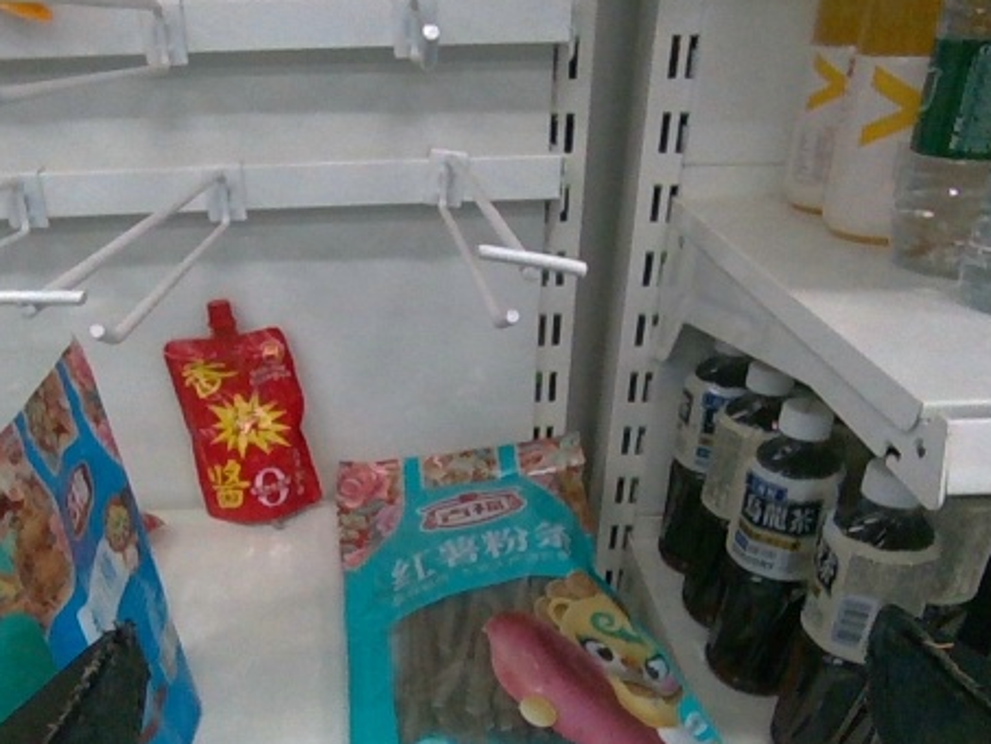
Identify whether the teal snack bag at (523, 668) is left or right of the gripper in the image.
right
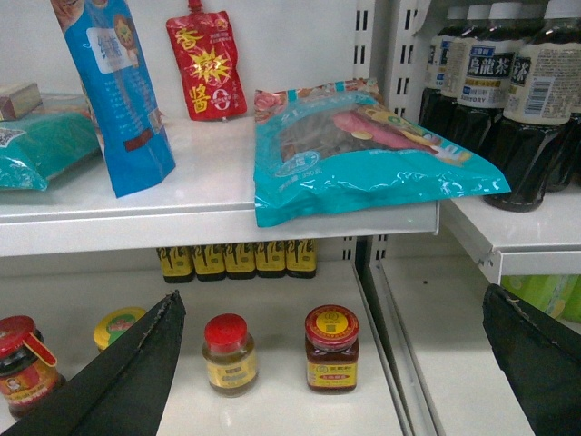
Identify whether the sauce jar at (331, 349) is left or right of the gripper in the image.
right
